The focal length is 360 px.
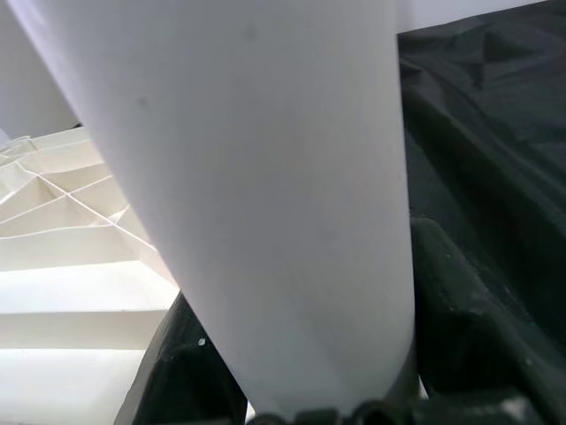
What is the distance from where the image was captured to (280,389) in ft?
0.20

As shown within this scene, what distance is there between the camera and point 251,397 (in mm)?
64

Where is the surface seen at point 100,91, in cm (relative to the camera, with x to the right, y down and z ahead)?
(-2.6, -1.6, 5.0)

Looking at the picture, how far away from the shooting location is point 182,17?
0.141 feet

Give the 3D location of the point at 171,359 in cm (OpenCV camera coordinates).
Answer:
(-1.8, 2.4, 5.7)

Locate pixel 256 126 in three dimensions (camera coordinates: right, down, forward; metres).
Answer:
(-0.004, -0.012, 0.051)

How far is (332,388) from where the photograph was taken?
0.06 metres

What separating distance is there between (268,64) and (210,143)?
0.046ft

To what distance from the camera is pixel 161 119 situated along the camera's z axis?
0.166ft

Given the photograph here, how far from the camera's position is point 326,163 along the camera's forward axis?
56mm

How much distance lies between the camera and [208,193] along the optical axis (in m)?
0.06

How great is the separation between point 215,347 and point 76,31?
5.0cm

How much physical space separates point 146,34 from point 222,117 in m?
0.01

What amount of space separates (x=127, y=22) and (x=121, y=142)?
1.7 centimetres

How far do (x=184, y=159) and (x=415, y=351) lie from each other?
52 millimetres

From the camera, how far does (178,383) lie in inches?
2.26

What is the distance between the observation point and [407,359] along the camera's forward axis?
0.06 meters
